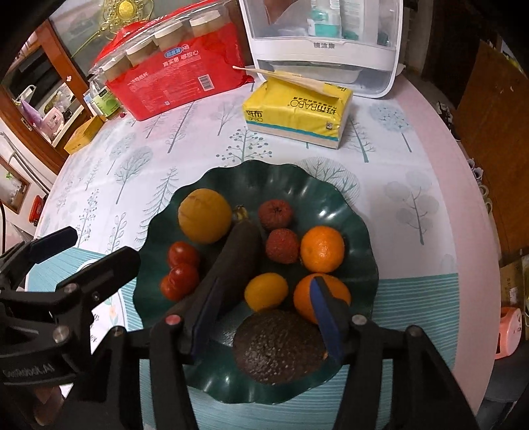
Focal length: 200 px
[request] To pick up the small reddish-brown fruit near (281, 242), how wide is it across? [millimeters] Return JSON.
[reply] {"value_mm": 27}
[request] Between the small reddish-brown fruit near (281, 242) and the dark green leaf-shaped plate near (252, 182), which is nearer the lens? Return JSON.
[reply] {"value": "small reddish-brown fruit"}
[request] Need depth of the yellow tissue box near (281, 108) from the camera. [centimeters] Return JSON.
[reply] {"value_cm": 21.4}
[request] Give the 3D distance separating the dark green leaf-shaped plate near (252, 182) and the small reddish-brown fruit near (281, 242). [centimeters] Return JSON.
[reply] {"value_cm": 8.2}
